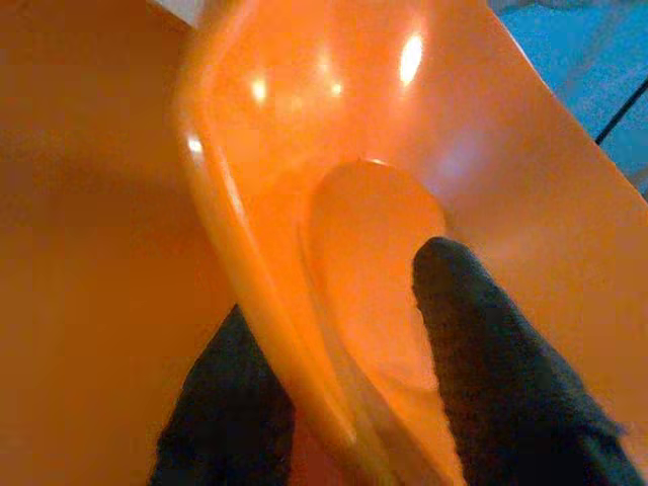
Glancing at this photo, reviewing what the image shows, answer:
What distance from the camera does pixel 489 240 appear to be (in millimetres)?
193

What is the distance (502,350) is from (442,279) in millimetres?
23

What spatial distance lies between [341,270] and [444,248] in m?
0.04

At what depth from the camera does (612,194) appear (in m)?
0.19

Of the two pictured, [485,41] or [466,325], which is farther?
[485,41]

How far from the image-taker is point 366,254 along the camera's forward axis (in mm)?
140

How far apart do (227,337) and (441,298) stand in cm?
4.3

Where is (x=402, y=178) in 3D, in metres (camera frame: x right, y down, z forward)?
(0.031, -0.028, 0.175)

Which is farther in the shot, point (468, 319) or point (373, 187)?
point (373, 187)

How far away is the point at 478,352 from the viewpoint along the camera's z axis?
0.221ft

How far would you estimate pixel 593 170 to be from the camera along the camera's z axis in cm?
19.3

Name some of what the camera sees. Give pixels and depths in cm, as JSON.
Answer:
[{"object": "bowl", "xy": [406, 152], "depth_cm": 17.7}]

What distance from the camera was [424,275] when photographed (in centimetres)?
9.3

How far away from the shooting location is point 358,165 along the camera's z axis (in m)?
0.16

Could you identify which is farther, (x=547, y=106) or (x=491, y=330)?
(x=547, y=106)

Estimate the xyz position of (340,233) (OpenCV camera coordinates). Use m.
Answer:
(0.004, -0.004, 0.137)

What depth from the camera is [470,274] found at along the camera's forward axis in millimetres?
82

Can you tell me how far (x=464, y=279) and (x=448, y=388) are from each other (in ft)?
0.07
